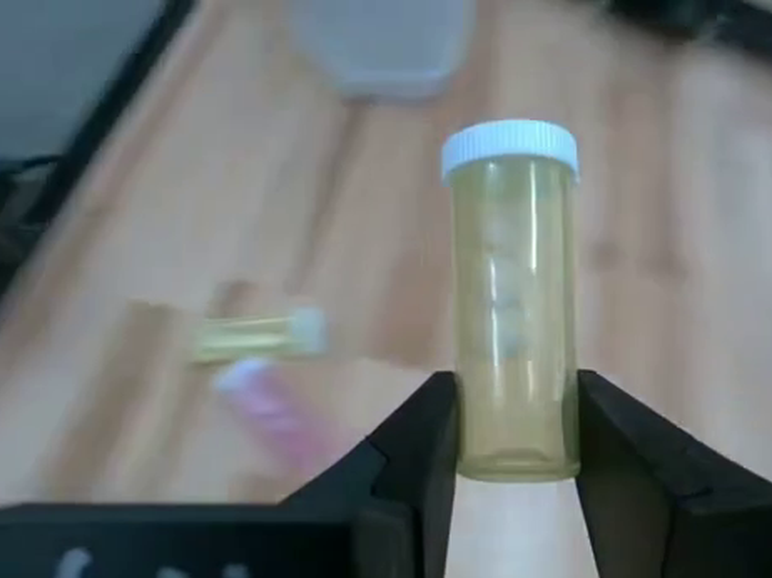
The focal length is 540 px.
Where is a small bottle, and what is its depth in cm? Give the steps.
Position in the image: (510, 167)
Endpoints: (510, 121), (512, 480)
Size in the image = √((512 - 510)² + (480 - 121)²) = 359 px
Physical size ≈ 6.2 cm
Depth = focal length × physical size / size in the image = 540 × 6.2 / 359 = 9.3 cm
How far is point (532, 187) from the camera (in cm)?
9.6
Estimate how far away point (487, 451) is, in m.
0.092
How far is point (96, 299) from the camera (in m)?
0.291
